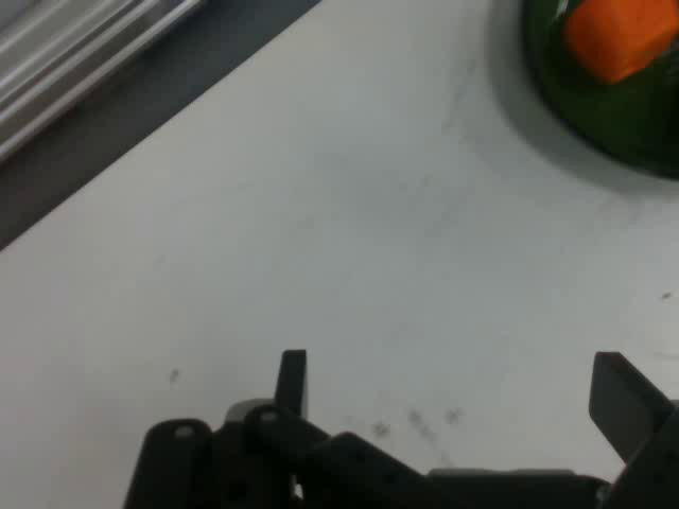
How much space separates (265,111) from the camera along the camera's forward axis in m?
0.431

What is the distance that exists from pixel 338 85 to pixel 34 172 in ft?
0.714

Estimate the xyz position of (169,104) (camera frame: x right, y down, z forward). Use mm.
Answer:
(-119, -105, 451)

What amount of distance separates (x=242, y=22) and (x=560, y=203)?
0.248 m

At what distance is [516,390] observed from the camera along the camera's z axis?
381mm

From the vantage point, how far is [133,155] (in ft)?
1.407

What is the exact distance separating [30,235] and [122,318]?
0.086m

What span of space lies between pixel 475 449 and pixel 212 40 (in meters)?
0.324

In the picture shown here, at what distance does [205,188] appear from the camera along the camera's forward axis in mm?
421

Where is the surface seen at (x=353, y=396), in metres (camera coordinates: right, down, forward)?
(0.008, 0.086, 0.386)

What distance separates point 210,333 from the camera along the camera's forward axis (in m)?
0.400

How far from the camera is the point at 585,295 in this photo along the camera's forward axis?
0.391m

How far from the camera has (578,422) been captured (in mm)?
375

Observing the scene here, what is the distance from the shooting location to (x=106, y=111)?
447mm

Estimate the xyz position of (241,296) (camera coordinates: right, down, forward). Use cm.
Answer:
(-6.2, 2.7, 40.4)

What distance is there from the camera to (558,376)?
0.382 metres

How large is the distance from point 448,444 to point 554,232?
0.477ft

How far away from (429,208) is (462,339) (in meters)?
0.085
